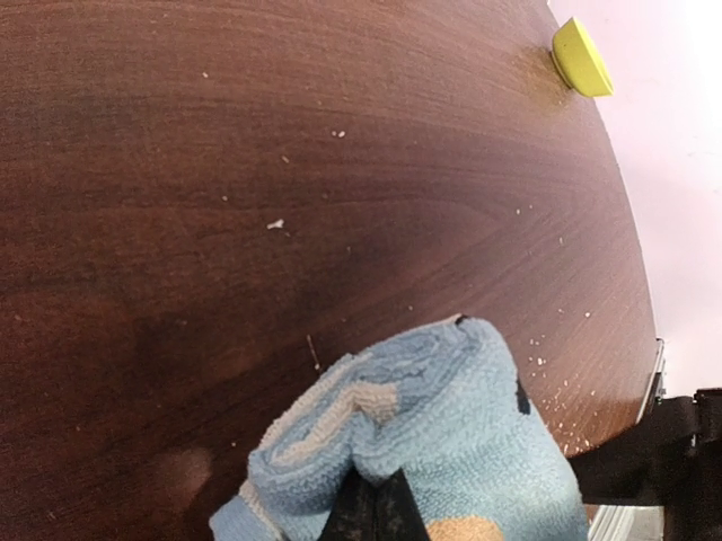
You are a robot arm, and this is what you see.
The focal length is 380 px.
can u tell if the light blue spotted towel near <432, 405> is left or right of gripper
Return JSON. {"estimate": "right"}
